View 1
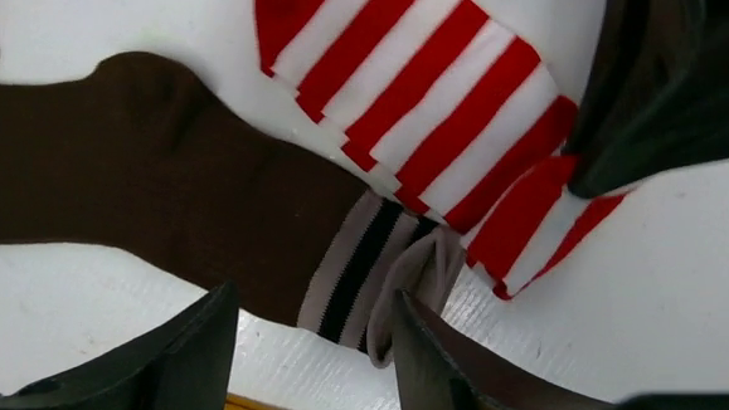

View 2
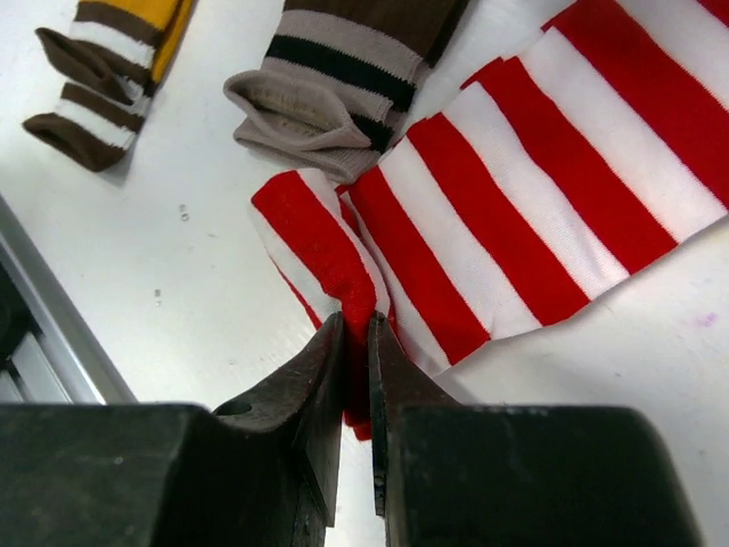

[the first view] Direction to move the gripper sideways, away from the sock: right.
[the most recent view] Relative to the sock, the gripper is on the left.
